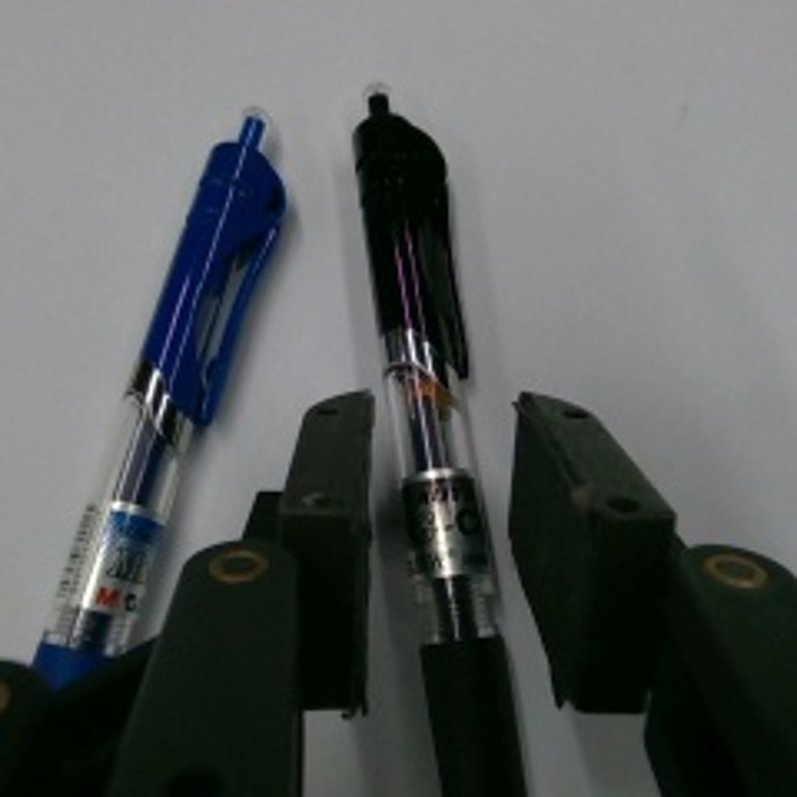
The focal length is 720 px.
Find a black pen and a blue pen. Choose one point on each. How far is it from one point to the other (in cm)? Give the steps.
Black pen: at (400, 154), depth ≈ 12.8 cm
Blue pen: at (237, 207), depth ≈ 12.4 cm
Difference in the image plane ≈ 3.0 cm
Depth difference = 12.8 - 12.4 = 0.4 cm
Straight-line distance = √(difference in the image plane² + depth difference²) = √(3.0² + 0.4²) = 3.0 cm
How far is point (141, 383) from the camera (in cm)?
11.1
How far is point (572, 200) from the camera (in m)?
0.135
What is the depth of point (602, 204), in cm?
13.4
